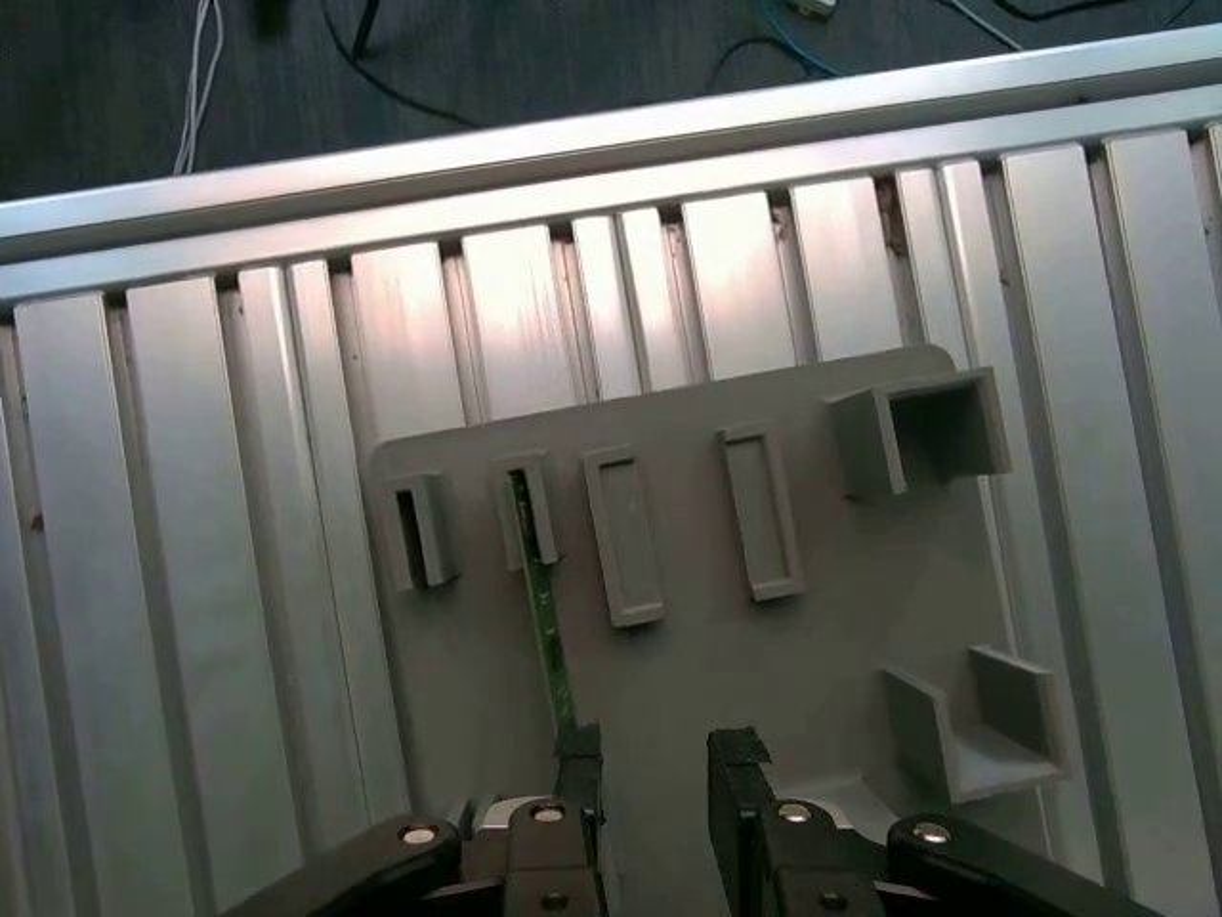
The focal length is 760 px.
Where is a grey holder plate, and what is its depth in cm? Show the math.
Position in the image: (766, 539)
Edge pixels: (401, 704), (997, 597)
Span in pixels = √((997 − 401)² + (704 − 597)²) = 606 px
Real span ≈ 21.0 cm
Distance = focal length × real span / span in pixels = 760 × 21.0 / 606 = 26.3 cm
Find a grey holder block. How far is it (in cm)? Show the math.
Position in the image: (1003, 753)
Edge pixels: (895, 739), (1052, 707)
Span in pixels = √((1052 − 895)² + (739 − 707)²) = 160 px
Real span ≈ 5.0 cm
Distance = focal length × real span / span in pixels = 760 × 5.0 / 160 = 23.8 cm
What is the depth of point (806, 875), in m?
0.10
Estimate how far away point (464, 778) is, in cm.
25.7
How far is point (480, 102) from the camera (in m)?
1.11
